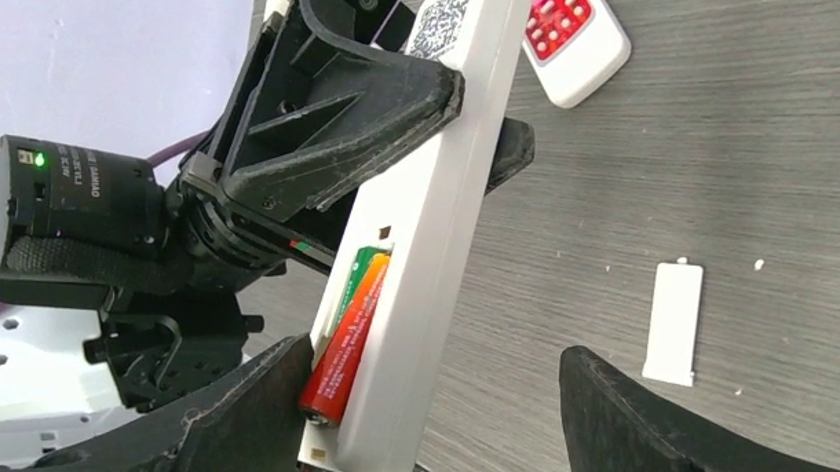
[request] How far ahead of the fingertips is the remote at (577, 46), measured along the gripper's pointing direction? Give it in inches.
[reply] approx. 9.6 inches
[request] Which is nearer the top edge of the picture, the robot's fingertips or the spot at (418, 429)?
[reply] the robot's fingertips
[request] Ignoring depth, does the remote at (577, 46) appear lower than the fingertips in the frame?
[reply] no
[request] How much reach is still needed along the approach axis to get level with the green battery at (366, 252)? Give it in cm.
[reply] approx. 2.5 centimetres
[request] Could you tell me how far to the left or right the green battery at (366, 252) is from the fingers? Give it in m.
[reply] 0.018 metres to the left
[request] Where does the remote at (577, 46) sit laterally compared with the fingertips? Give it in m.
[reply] 0.078 metres to the right
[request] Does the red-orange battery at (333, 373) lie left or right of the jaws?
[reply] left
